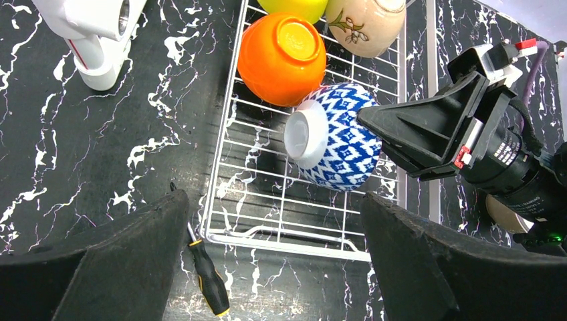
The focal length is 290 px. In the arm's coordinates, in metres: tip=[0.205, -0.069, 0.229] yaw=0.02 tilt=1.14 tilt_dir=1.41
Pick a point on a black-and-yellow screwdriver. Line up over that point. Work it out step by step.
Black-and-yellow screwdriver: pixel (211, 283)
Where the gripper would land: (215, 214)
Offset right in the image ≈ 0.003 m
Offset up in the image ≈ -0.073 m
Image right, in the arm's axes = (cos(yaw), sin(yaw)) = (cos(0.02), sin(0.02)) = (1.000, 0.020)
Image up, in the arm's axes = (-sin(yaw), cos(yaw)) = (-0.020, 1.000)
Move = offset right · image right + offset up · image up = 0.003 · (1.000, 0.020) + (-0.073) · (-0.020, 1.000) = (0.004, -0.073) m
Goal = tip + move = (0.205, -0.069) + (0.004, -0.073) = (0.209, -0.142) m
Distance to move = √(0.004² + (-0.073)²) = 0.073 m
Lined up to begin with (within 0.02 m)? 0.073 ≥ 0.02, so no
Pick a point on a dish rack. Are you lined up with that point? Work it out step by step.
Dish rack: pixel (270, 212)
Where the gripper would land: (215, 214)
Offset right in the image ≈ 0.076 m
Offset up in the image ≈ 0.006 m
Image right, in the arm's axes = (cos(yaw), sin(yaw)) = (cos(0.02), sin(0.02)) = (1.000, 0.020)
Image up, in the arm's axes = (-sin(yaw), cos(yaw)) = (-0.020, 1.000)
Move = offset right · image right + offset up · image up = 0.076 · (1.000, 0.020) + 0.006 · (-0.020, 1.000) = (0.076, 0.008) m
Goal = tip + move = (0.205, -0.069) + (0.076, 0.008) = (0.281, -0.061) m
Distance to move = √(0.076² + 0.008²) = 0.076 m
Lined up (within 0.02 m)? 0.076 ≥ 0.02, so no
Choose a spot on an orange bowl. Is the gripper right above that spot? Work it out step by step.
Orange bowl: pixel (282, 58)
Where the gripper would land: (215, 214)
Offset right in the image ≈ 0.053 m
Offset up in the image ≈ 0.164 m
Image right, in the arm's axes = (cos(yaw), sin(yaw)) = (cos(0.02), sin(0.02)) = (1.000, 0.020)
Image up, in the arm's axes = (-sin(yaw), cos(yaw)) = (-0.020, 1.000)
Move = offset right · image right + offset up · image up = 0.053 · (1.000, 0.020) + 0.164 · (-0.020, 1.000) = (0.050, 0.165) m
Goal = tip + move = (0.205, -0.069) + (0.050, 0.165) = (0.255, 0.096) m
Distance to move = √(0.050² + 0.165²) = 0.172 m
Lined up (within 0.02 m)? 0.172 ≥ 0.02, so no
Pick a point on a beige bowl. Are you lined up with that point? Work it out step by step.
Beige bowl: pixel (365, 21)
Where the gripper would land: (215, 214)
Offset right in the image ≈ 0.171 m
Offset up in the image ≈ 0.248 m
Image right, in the arm's axes = (cos(yaw), sin(yaw)) = (cos(0.02), sin(0.02)) = (1.000, 0.020)
Image up, in the arm's axes = (-sin(yaw), cos(yaw)) = (-0.020, 1.000)
Move = offset right · image right + offset up · image up = 0.171 · (1.000, 0.020) + 0.248 · (-0.020, 1.000) = (0.166, 0.251) m
Goal = tip + move = (0.205, -0.069) + (0.166, 0.251) = (0.371, 0.182) m
Distance to move = √(0.166² + 0.251²) = 0.301 m
Lined up (within 0.02 m)? 0.301 ≥ 0.02, so no
